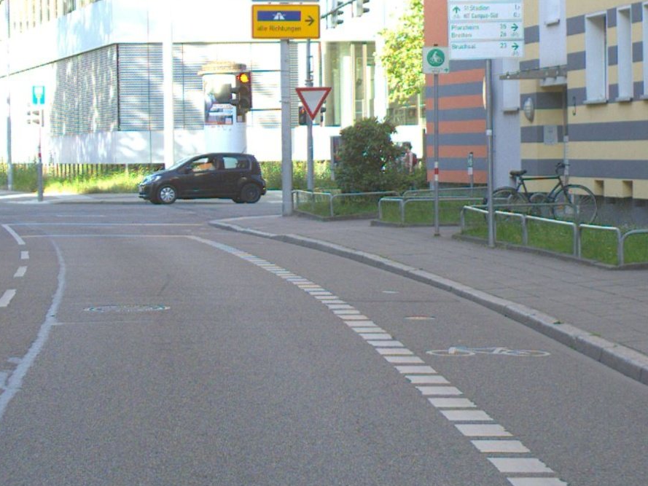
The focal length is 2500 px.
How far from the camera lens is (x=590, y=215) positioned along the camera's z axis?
34.2 m

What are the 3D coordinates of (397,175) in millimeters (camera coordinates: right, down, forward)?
(1498, -1356, 50837)

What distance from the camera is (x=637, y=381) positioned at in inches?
633

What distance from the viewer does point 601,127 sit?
128 feet

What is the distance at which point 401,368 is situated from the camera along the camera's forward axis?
1679 centimetres

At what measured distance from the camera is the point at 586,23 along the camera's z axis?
131 feet

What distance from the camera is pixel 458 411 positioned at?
14127 mm

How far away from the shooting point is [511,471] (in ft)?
38.1

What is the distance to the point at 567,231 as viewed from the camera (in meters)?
35.1

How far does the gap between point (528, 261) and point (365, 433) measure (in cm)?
1662

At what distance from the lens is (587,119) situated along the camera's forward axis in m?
41.8

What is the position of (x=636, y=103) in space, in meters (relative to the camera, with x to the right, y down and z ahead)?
(4.63, -2.05, 37.06)

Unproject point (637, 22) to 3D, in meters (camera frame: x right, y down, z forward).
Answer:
(4.61, -3.22, 36.78)
